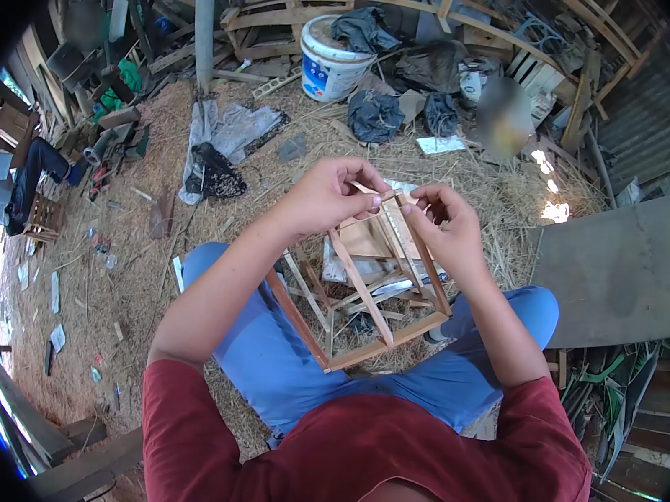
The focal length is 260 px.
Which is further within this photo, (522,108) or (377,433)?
(522,108)

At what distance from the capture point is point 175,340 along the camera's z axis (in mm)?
260

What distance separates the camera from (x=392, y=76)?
1.11 meters

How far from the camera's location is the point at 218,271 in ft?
0.88

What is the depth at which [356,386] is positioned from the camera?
0.46m

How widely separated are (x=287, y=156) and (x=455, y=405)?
96.8cm

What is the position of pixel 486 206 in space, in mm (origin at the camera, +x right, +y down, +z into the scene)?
(635, -191, 942)

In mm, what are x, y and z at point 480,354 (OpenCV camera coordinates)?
(284, 205, 420)

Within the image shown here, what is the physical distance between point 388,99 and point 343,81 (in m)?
0.20

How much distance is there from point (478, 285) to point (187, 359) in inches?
15.70

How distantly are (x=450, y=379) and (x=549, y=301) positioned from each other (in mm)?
257

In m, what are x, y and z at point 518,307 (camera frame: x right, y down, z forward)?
(0.368, 0.115, 0.415)

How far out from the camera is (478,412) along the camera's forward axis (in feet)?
1.26

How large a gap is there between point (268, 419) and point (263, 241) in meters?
0.36

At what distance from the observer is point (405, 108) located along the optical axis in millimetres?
970

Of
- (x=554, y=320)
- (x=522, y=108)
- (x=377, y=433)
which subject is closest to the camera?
(x=377, y=433)

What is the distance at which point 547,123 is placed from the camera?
40.30 inches

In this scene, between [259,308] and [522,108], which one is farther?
[522,108]

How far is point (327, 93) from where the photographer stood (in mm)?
966

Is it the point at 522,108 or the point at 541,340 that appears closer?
the point at 541,340

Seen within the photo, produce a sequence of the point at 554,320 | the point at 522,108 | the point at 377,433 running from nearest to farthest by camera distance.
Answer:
1. the point at 377,433
2. the point at 554,320
3. the point at 522,108

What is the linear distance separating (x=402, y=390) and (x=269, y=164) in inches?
35.33

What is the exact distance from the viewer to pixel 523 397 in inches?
9.97
